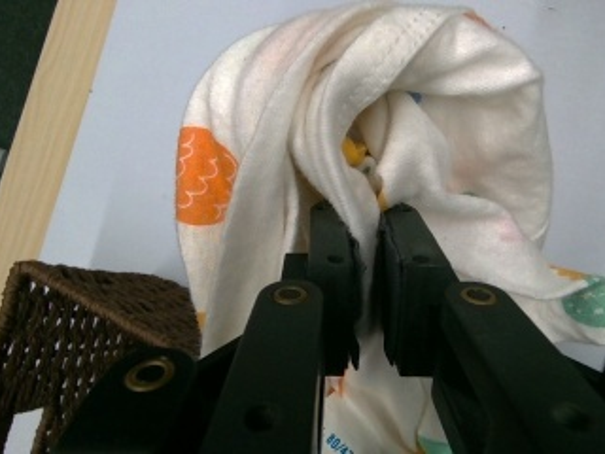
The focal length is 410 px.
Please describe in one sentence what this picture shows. A black two-fingered gripper is pinching a white cloth with colourful printed patterns above a pale surface, with a brown woven item at the left.
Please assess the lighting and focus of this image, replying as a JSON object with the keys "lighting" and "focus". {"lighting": "somewhat dim, with the gripper appearing very dark", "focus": "slightly soft, but the main items remain recognisable"}
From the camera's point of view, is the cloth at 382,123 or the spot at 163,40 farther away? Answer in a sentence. The more distant is the spot at 163,40.
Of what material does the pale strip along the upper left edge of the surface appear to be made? It appears to be made of light-coloured wood.
